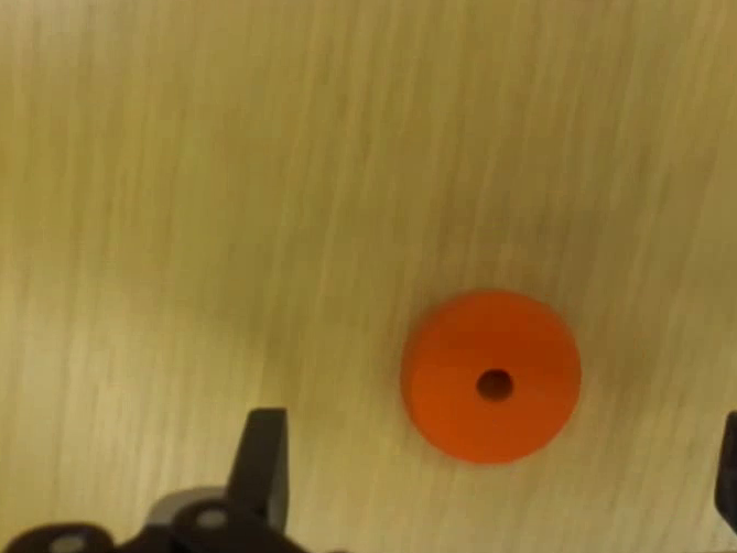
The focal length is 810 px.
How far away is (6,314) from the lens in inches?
6.54

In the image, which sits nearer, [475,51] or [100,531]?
[100,531]

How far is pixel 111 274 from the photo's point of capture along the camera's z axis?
165mm

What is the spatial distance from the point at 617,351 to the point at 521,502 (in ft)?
0.13

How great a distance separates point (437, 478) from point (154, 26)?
10.9 cm

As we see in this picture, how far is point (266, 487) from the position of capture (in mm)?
124

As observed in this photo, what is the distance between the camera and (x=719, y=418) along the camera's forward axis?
175 millimetres

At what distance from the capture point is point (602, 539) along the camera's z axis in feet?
0.59

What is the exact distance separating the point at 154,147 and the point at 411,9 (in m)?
0.06

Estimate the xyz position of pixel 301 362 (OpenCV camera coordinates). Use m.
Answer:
(-0.014, 0.018, 0.170)

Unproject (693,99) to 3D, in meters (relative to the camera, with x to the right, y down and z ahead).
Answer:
(0.063, -0.034, 0.162)

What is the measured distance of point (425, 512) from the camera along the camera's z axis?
17.8cm

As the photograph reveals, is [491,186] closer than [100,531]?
No

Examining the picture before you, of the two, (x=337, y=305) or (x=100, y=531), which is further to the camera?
(x=337, y=305)

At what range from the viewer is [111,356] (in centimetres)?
16.9

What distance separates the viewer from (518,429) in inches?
6.49

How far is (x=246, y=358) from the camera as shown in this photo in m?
0.17

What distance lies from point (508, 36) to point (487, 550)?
0.11 metres

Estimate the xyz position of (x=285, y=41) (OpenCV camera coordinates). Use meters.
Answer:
(-0.016, -0.045, 0.157)

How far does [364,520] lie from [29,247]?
9.2 cm
